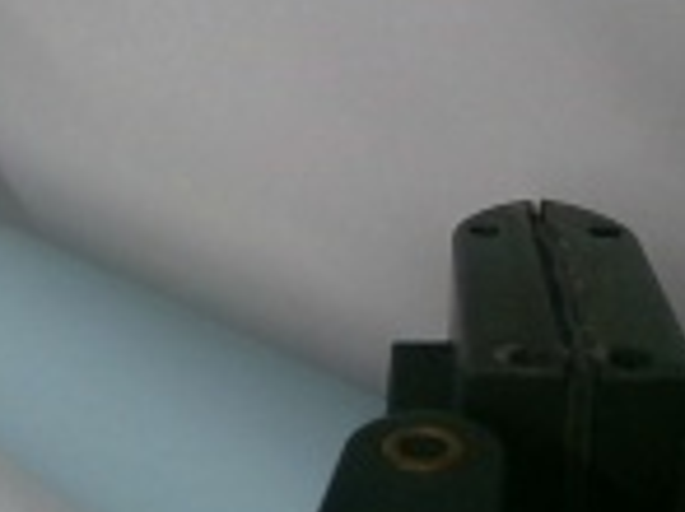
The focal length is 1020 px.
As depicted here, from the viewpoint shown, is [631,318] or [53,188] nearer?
[631,318]

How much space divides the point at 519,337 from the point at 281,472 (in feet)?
0.088

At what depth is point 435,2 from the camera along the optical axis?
13.6 cm

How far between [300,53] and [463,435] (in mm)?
80

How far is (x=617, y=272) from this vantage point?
0.287ft

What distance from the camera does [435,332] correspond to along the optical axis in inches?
4.98

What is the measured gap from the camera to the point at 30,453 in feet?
0.401

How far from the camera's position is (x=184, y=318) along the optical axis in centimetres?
12.6

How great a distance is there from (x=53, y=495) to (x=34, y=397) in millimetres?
17

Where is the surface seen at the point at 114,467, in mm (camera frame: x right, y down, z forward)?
(-25, 24, 117)

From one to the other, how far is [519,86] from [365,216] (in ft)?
0.087

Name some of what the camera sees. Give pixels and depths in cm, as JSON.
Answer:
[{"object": "brush handle", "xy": [100, 397], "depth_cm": 11.8}]

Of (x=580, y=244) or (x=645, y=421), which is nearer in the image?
(x=645, y=421)

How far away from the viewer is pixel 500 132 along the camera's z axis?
0.131m

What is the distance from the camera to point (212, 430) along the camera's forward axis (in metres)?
0.102

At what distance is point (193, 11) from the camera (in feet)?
0.466

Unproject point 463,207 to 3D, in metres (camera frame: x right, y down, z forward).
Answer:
(0.016, -0.006, 0.129)

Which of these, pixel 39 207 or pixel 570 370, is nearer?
pixel 570 370
